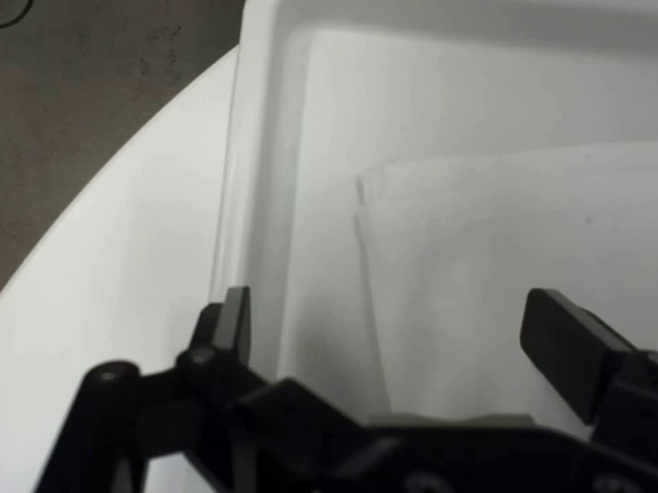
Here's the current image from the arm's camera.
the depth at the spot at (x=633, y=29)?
about 20.9 centimeters
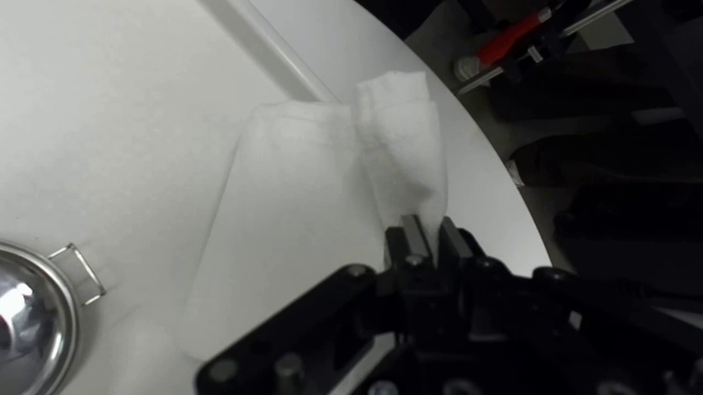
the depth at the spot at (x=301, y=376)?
about 8.8 centimeters
